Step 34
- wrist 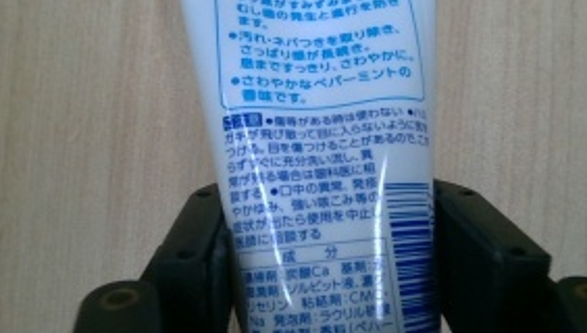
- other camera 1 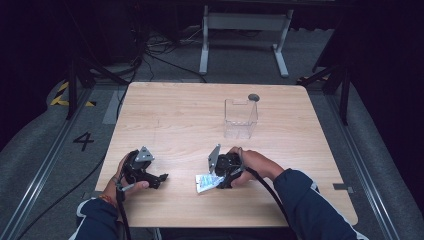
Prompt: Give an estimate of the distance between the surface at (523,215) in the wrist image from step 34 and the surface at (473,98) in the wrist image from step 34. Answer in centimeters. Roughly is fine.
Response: about 3 cm

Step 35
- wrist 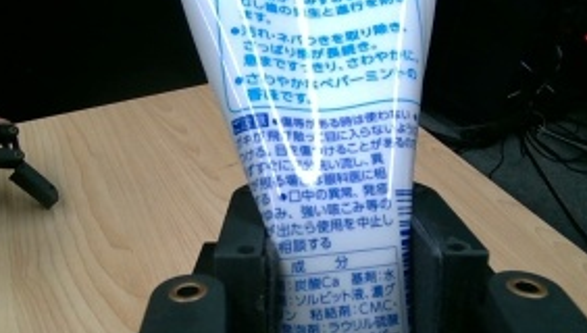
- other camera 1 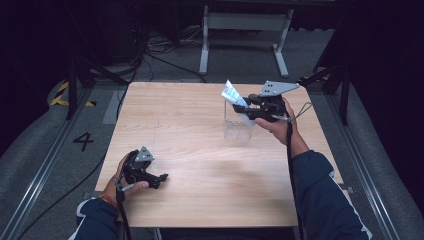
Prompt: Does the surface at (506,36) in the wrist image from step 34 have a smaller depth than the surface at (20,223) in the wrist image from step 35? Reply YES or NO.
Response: YES

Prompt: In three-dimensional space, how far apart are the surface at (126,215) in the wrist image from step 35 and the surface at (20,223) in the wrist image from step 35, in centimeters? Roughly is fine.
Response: about 8 cm

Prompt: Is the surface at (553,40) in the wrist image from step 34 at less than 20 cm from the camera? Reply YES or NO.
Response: YES

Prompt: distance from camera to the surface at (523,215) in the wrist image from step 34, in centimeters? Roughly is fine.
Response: about 11 cm

